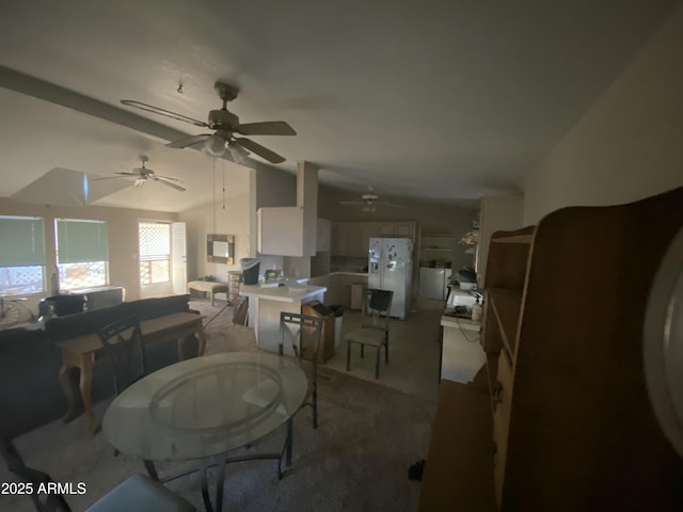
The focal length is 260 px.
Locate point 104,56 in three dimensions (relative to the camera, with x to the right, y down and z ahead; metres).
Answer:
(-1.43, -1.20, 1.58)

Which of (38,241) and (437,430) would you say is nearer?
(437,430)

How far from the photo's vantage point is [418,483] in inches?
69.7

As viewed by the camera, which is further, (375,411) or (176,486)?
(375,411)

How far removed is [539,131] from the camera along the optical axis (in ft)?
6.06

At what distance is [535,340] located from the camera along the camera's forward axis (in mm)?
596

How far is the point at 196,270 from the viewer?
7320mm

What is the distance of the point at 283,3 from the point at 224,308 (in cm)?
576

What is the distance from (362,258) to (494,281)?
17.3 ft

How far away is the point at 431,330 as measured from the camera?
4855mm

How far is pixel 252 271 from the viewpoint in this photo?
12.5 feet

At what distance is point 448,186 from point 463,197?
50.3 inches

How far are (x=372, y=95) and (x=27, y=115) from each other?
359 centimetres

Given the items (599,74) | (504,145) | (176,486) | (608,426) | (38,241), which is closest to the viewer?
(608,426)

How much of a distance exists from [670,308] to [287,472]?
2.19 metres

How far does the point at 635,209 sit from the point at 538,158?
93.1 inches

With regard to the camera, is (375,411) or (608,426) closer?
(608,426)

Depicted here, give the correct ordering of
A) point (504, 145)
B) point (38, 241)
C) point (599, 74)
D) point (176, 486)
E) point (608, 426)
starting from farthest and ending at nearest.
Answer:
point (38, 241) → point (504, 145) → point (176, 486) → point (599, 74) → point (608, 426)

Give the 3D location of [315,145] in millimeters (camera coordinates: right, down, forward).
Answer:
(-280, -1184, 2816)

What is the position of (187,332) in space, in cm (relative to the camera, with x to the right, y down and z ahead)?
(-176, 87, 301)

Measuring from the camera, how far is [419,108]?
5.67ft

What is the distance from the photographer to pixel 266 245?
160 inches

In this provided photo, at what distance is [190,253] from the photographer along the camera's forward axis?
724 cm
